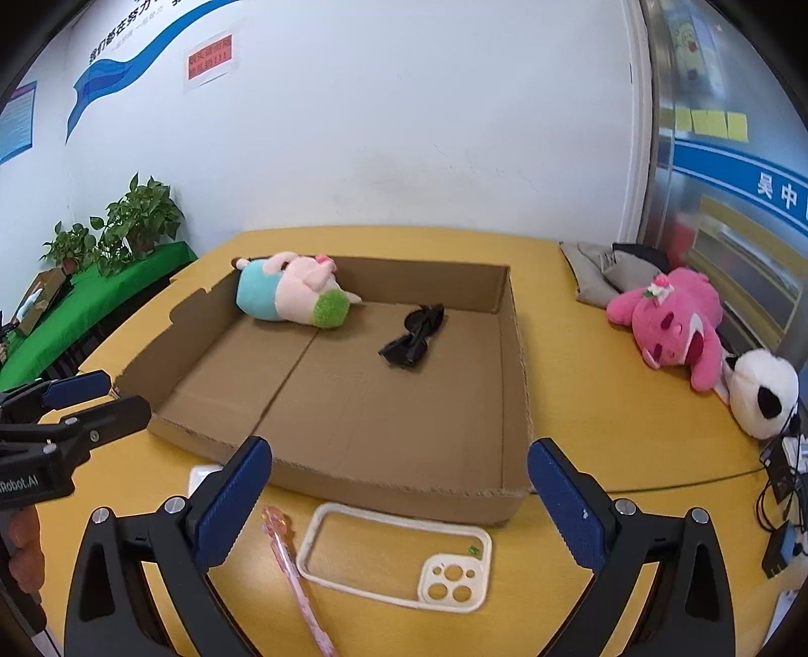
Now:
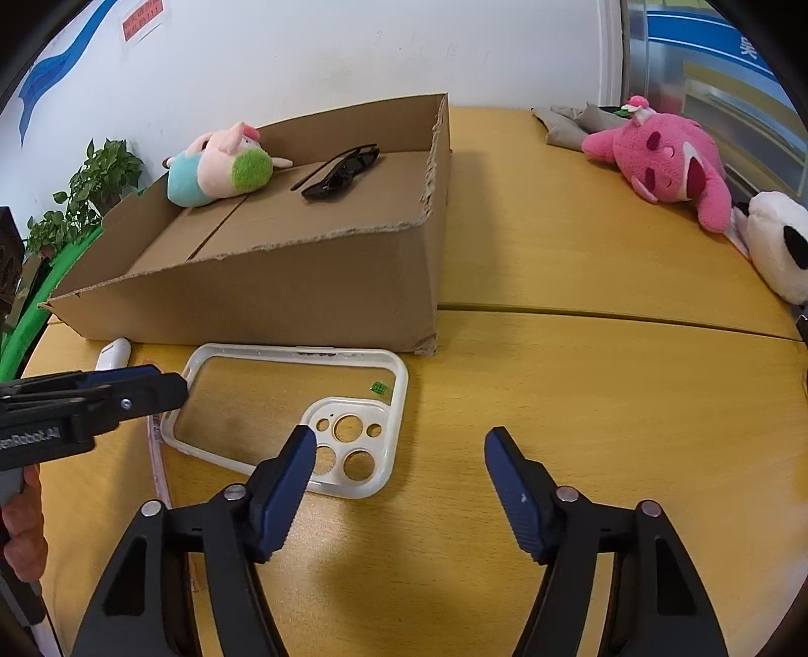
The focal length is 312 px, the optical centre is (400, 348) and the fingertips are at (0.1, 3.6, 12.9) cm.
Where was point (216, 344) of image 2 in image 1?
[338, 504]
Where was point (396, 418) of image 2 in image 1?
[485, 568]
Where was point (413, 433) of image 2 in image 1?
[496, 575]
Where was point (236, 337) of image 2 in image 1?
[353, 501]
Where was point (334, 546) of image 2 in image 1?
[445, 639]
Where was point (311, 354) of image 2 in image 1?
[420, 524]
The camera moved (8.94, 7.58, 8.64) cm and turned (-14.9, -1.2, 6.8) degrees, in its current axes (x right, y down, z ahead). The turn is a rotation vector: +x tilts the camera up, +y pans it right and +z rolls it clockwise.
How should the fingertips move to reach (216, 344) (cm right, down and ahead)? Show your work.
In image 1: (338, 504)
Lens distortion: too large to triangulate
Depth ≈ 18.0 cm
Right of the camera ≈ -12.1 cm
Down from the camera ≈ -0.2 cm
From the fingertips = (right, down, depth) - fingertips = (-12.1, -0.2, 18.0) - (0.1, 3.6, 12.9) = (-12.2, -3.8, 5.1) cm
Between the fingers? no
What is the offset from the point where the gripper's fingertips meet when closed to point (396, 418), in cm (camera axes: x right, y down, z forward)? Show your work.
In image 1: (485, 568)
Lens distortion: too large to triangulate
Depth ≈ 14.1 cm
Right of the camera = (x - centre x) × depth / focal length = (396 - 400) × 14.1 / 312 = -0.2 cm
Down from the camera = (y - centre y) × depth / focal length = (418 - 348) × 14.1 / 312 = 3.2 cm
From the fingertips = (right, down, depth) - fingertips = (-0.2, 3.2, 14.1) - (0.1, 3.6, 12.9) = (-0.3, -0.4, 1.2) cm
Between the fingers? maybe
